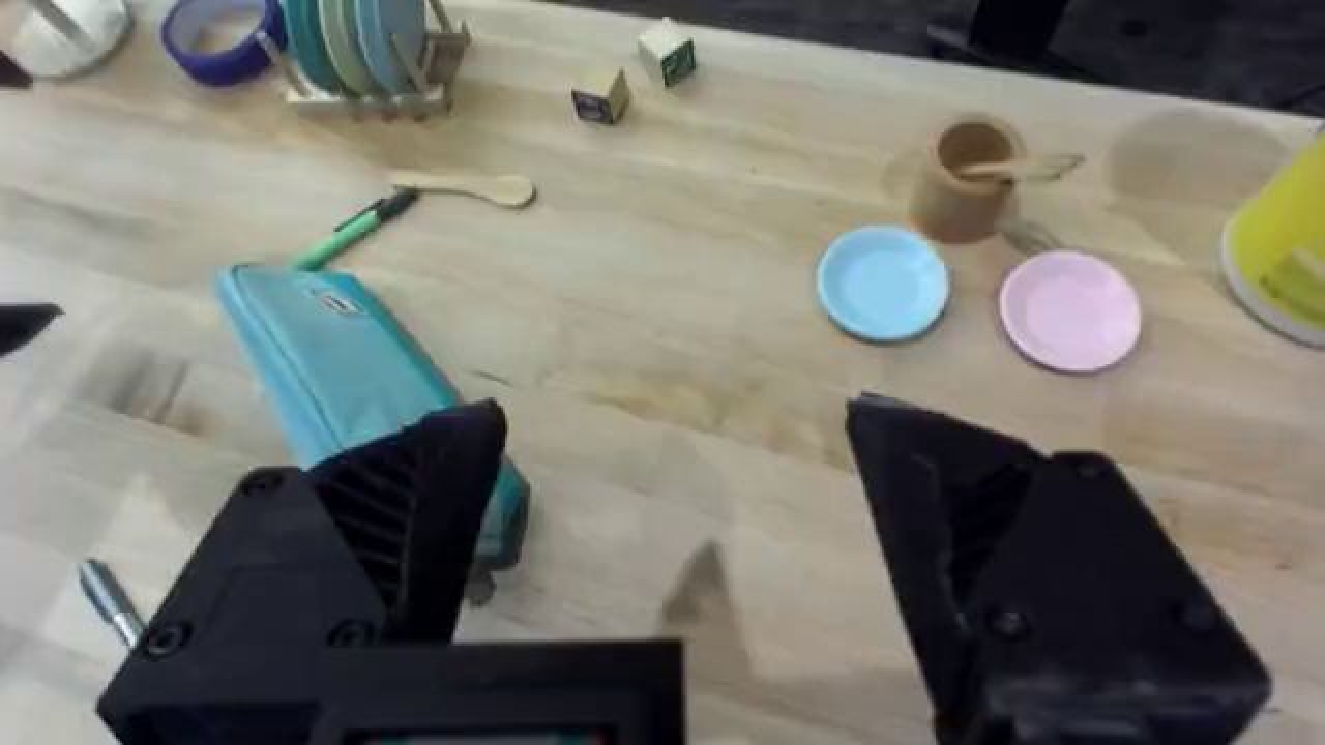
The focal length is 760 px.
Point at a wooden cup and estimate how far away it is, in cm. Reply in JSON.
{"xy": [959, 203], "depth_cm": 45.2}
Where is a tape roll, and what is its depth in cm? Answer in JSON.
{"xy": [237, 65], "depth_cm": 60.0}
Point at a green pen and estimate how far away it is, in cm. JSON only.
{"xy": [384, 210], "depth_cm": 54.0}
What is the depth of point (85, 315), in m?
0.54
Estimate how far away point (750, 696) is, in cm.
40.0
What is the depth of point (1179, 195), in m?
0.48
